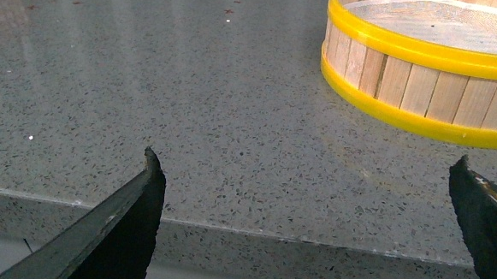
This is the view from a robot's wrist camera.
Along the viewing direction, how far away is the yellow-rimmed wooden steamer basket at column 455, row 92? 0.222 m.
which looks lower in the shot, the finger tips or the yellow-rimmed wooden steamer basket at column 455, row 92 The finger tips.
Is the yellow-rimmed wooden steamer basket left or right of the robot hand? Right.
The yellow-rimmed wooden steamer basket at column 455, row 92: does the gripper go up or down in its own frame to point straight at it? Down.
